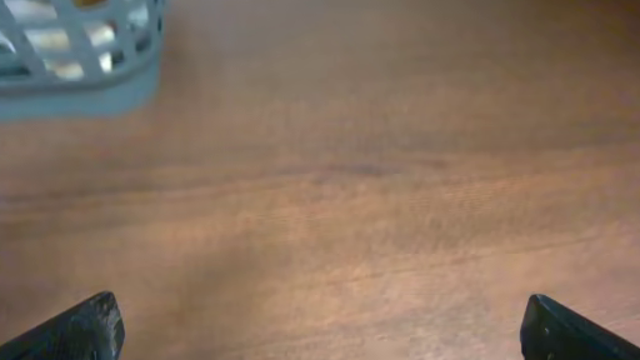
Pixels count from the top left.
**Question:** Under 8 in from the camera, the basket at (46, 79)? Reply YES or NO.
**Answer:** NO

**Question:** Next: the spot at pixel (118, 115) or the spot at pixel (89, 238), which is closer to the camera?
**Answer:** the spot at pixel (89, 238)

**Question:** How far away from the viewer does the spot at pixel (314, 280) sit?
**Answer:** roughly 9.6 in

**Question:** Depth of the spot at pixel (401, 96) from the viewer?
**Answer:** roughly 13.7 in

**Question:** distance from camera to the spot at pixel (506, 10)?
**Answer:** roughly 17.8 in

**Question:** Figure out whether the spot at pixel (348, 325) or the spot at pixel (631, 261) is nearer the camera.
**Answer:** the spot at pixel (348, 325)

